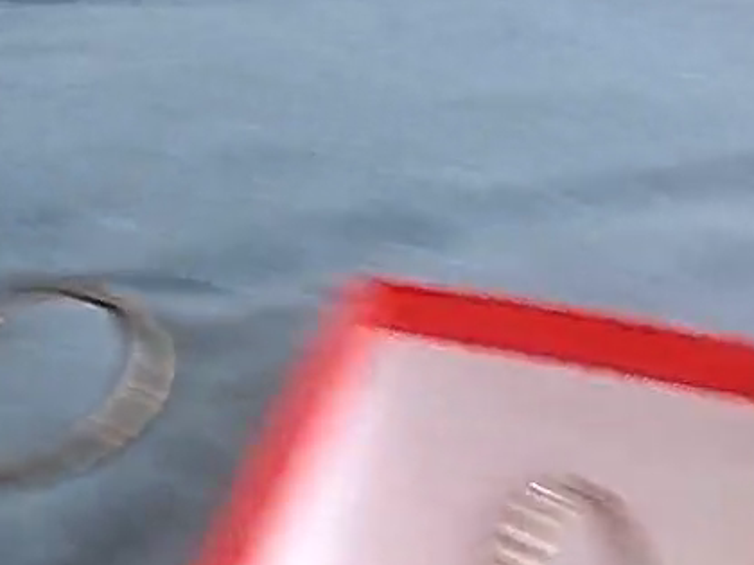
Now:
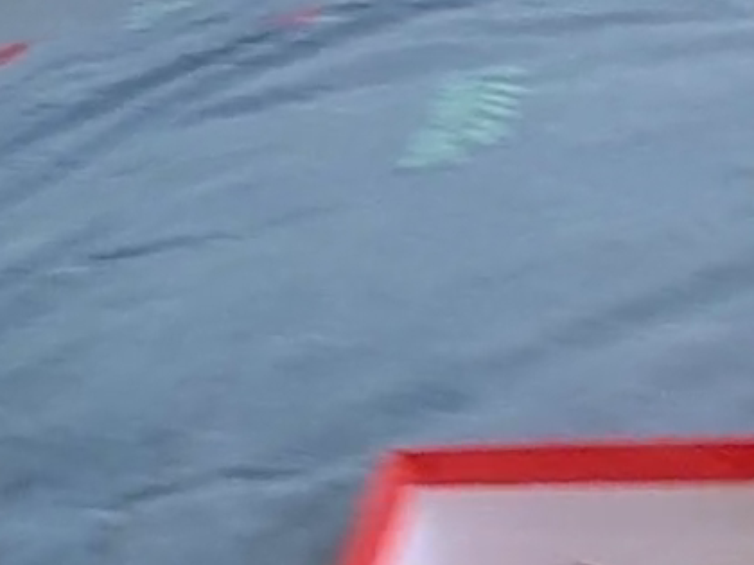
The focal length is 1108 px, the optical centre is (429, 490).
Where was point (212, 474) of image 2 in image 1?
[107, 269]
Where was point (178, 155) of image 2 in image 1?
out of view
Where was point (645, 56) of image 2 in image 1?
out of view
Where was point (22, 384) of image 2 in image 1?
out of view
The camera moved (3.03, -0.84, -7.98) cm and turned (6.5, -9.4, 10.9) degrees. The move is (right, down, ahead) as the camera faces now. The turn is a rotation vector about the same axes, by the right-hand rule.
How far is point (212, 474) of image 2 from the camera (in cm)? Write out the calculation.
Match in image 1: (107, 269)
Lens distortion: too large to triangulate
Depth by eye ≈ 39.2 cm
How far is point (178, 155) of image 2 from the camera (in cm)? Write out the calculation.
Match in image 1: out of view, so can't triangulate
Depth by eye ≈ 59.2 cm
